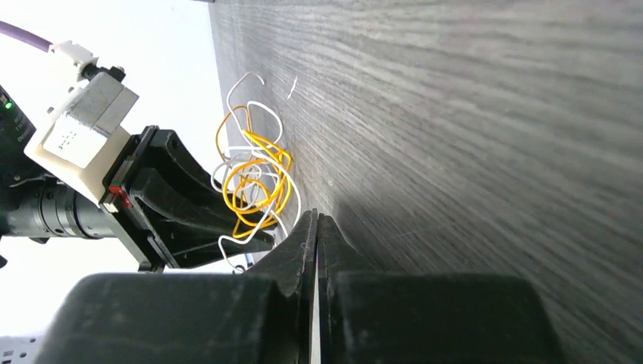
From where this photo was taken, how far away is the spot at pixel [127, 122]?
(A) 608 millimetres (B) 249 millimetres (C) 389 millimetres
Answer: A
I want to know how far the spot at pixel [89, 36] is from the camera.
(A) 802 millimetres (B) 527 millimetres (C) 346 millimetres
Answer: B
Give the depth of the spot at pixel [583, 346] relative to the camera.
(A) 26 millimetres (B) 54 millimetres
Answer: B
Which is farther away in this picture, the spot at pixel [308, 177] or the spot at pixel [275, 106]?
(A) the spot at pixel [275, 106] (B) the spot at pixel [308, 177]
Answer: A
